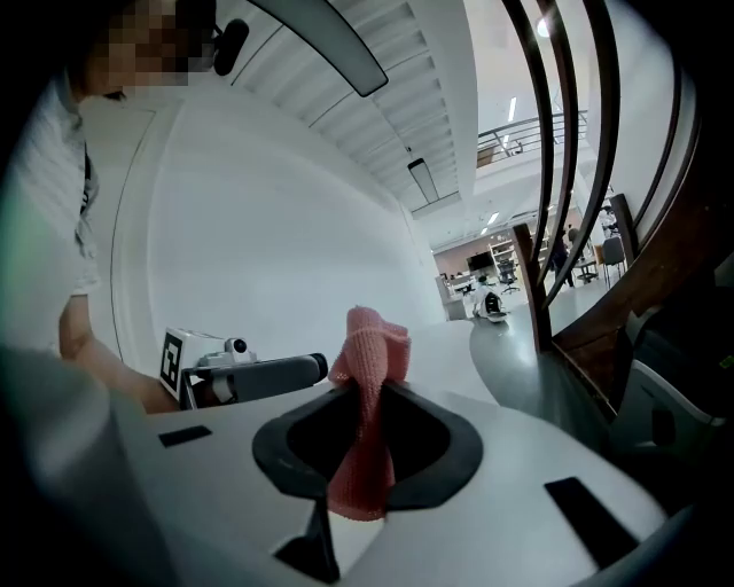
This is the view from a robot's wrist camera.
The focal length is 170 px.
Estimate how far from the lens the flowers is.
I can't see the flowers here.
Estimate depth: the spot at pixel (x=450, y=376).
18.9 inches
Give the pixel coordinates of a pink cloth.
(x=368, y=401)
